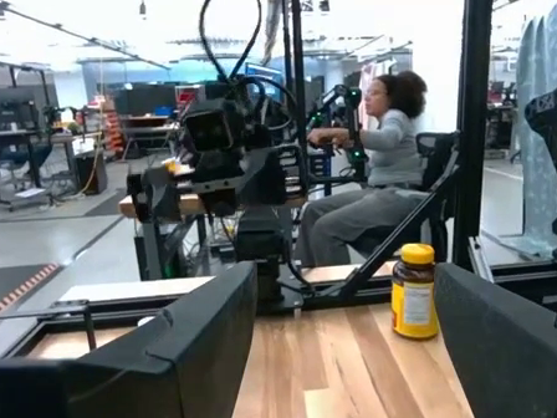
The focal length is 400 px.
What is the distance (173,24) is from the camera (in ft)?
16.028

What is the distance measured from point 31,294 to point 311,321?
2840 mm

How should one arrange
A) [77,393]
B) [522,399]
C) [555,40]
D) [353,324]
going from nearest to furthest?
1. [77,393]
2. [522,399]
3. [353,324]
4. [555,40]

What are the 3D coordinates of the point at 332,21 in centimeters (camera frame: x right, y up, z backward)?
(64.5, 220.5, -470.0)

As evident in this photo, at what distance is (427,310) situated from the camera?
0.569 metres

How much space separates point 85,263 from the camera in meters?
3.356

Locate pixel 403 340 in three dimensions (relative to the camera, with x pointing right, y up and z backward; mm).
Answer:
(189, -197, -588)

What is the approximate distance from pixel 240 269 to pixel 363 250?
1520mm

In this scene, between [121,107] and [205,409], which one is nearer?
[205,409]

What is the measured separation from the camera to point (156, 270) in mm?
2017

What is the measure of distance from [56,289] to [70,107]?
305.7cm

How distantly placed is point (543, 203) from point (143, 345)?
3005 mm

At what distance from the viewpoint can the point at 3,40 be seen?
501.6cm

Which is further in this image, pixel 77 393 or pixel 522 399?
pixel 522 399

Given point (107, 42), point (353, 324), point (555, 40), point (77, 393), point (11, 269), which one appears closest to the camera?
point (77, 393)

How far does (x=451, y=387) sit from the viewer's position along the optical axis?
0.479 metres

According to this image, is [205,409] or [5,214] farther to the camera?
[5,214]

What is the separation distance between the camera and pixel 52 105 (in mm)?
5196

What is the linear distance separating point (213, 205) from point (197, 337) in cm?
38.1

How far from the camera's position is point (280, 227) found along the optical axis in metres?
0.665

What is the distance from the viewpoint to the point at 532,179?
2.567m

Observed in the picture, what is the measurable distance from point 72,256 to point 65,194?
240.2 cm

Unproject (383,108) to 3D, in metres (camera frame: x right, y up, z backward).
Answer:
(0.466, 0.442, -1.744)
